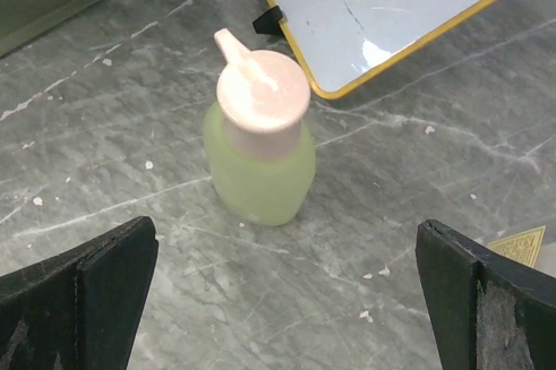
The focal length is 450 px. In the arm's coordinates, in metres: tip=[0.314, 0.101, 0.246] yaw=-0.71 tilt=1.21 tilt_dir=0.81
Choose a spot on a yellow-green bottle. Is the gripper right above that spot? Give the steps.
Yellow-green bottle: at (257, 139)
Spot straight below the gripper: (266, 282)
Error right in the image ~ -0.013 m
Error up in the image ~ 0.058 m
Image right, in the arm's axes = (cos(yaw), sin(yaw)) = (cos(-0.71), sin(-0.71)) = (0.758, -0.652)
Image up, in the arm's axes = (-sin(yaw), cos(yaw)) = (0.652, 0.758)
Move = error right * image right + error up * image up = -0.013 * (0.758, -0.652) + 0.058 * (0.652, 0.758) = (0.028, 0.052) m
New position = tip + move = (0.314, 0.101) + (0.028, 0.052) = (0.342, 0.153) m
Length of the move = sqrt(0.028**2 + 0.052**2) = 0.059 m
Lined up (within 0.02 m)? 0.059 >= 0.02, so no
